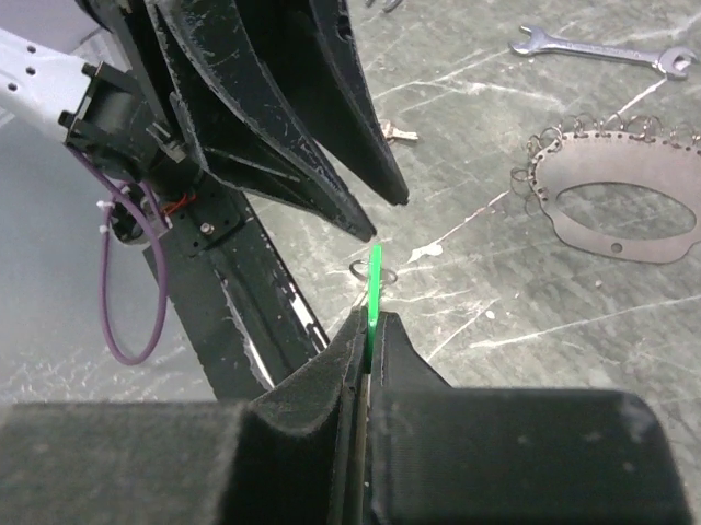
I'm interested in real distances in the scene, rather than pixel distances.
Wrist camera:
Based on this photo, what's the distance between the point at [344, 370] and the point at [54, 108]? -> They're about 41 cm apart.
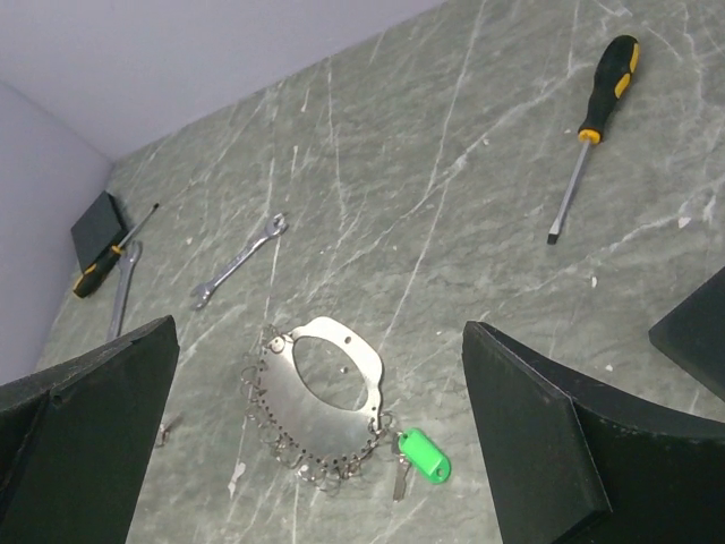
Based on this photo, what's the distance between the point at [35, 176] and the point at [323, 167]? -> They're about 60 cm apart.
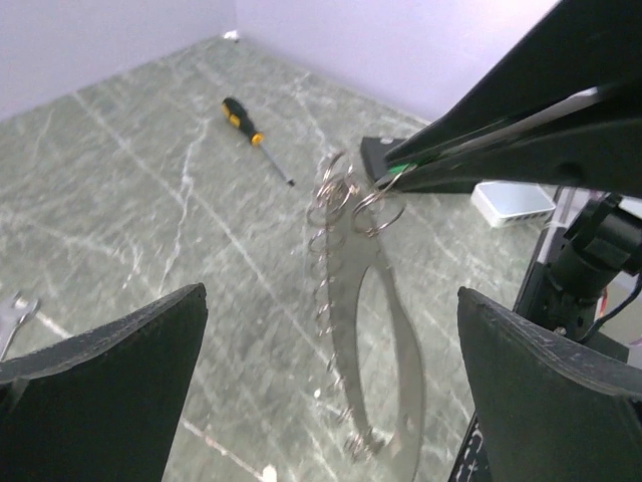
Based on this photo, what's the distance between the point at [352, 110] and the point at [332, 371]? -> They're about 48 cm apart.
